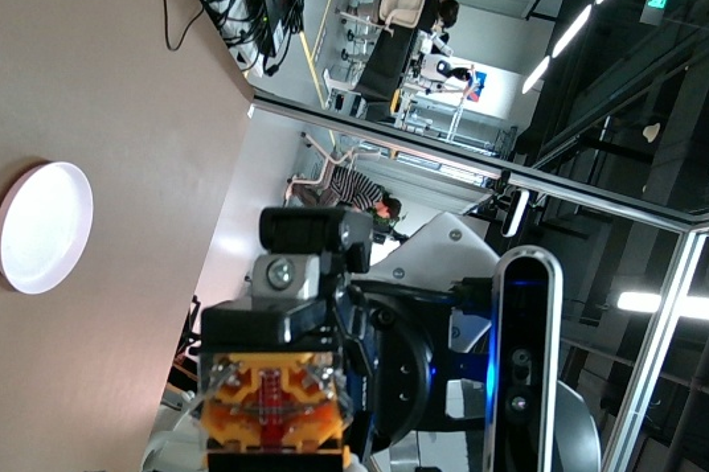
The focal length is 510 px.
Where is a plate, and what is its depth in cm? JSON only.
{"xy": [45, 216], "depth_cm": 69.4}
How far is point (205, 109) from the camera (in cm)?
110.2
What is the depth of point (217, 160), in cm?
126.6
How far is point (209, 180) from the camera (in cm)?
125.9
